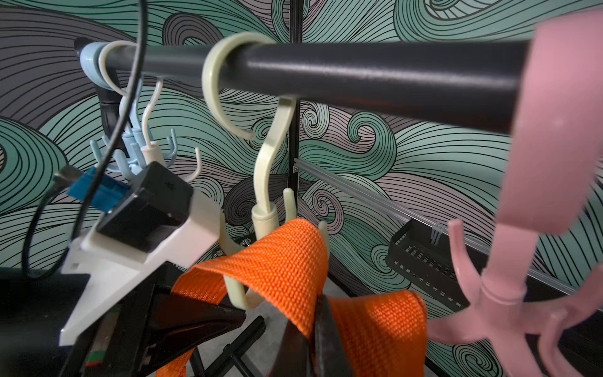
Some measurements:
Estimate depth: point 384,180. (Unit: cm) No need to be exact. Its depth is about 60 cm.
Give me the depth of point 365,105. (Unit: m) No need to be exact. Approximately 0.08 m.
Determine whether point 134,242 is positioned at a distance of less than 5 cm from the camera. No.
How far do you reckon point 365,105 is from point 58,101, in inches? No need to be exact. Roughly 24 in.
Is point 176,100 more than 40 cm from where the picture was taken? Yes.
